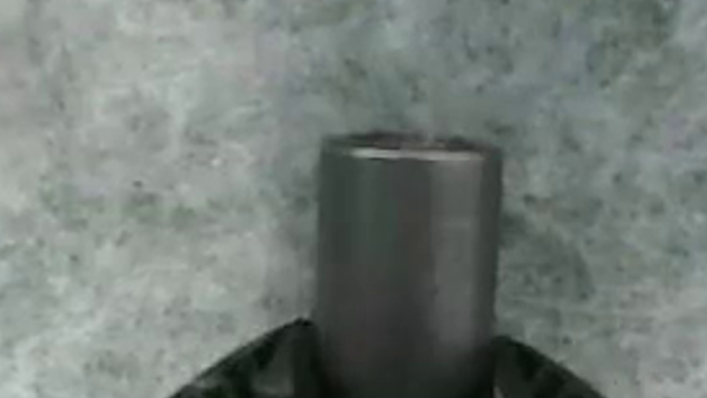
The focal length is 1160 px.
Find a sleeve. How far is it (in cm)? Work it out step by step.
Location: (403, 228)
Edges: (313, 313), (494, 322)
Apparent size = √((494 - 313)² + (322 - 313)²) = 181 px
Actual size ≈ 1.9 cm
Depth = focal length · actual size / apparent size = 1160 · 1.9 / 181 = 12.2 cm
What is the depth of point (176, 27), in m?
0.125
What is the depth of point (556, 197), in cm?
12.7
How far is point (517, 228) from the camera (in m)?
0.128
